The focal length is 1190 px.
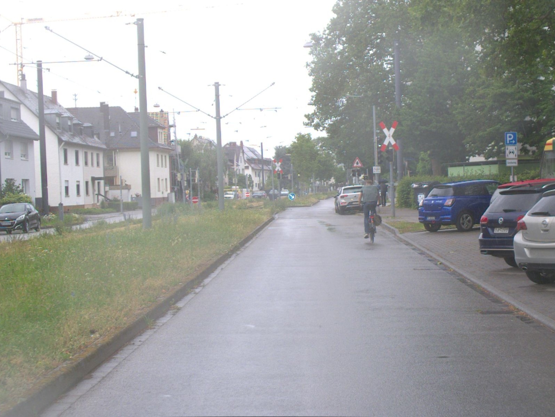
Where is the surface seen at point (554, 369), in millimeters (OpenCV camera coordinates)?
(2397, 1381, 10327)

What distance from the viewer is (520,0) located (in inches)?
1273

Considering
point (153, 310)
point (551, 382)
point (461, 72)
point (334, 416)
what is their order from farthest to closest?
point (461, 72), point (153, 310), point (551, 382), point (334, 416)

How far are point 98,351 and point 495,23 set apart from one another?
23.3 metres

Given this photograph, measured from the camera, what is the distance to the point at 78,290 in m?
14.2

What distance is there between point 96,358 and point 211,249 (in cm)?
1485

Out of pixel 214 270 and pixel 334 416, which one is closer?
pixel 334 416

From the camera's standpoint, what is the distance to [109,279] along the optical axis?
1607 cm

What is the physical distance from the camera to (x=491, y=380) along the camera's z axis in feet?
31.9

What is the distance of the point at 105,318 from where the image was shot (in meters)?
12.6

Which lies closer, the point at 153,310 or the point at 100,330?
the point at 100,330

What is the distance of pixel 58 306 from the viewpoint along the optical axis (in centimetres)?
1345

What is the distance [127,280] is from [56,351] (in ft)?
22.9

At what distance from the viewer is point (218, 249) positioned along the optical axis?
25147 millimetres

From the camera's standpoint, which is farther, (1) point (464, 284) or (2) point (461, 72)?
(2) point (461, 72)

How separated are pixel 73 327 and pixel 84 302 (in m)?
2.07

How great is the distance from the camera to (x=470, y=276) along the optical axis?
67.7ft

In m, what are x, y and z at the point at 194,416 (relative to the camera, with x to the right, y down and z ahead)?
(-0.57, 1.43, 8.22)

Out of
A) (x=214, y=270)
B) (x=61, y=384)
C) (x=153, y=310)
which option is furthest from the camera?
(x=214, y=270)

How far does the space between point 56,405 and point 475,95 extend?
56.9m

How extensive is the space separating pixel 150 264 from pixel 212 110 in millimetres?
42758

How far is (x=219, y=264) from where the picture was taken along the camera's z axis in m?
22.5

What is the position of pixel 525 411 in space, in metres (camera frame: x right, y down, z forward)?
(1.74, 1.41, 8.35)
